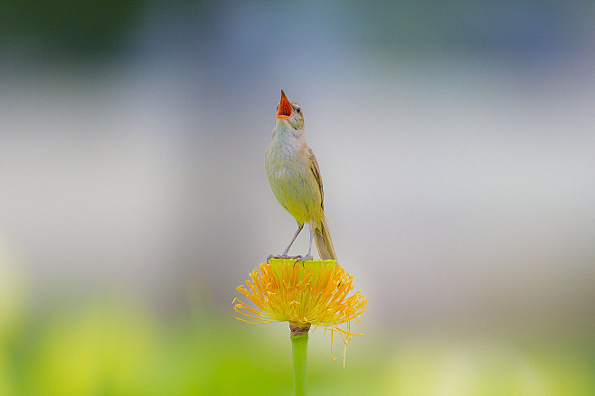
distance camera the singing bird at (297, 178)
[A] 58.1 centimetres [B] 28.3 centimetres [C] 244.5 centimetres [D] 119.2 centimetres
[A]
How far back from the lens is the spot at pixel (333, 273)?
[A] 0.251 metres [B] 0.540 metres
[B]
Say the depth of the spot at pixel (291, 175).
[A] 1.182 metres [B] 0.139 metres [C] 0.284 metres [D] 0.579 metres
[D]
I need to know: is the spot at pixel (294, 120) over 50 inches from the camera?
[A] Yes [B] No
[B]
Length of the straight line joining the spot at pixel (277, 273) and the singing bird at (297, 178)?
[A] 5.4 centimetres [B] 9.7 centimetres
[B]
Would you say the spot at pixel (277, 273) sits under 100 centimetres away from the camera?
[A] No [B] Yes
[B]
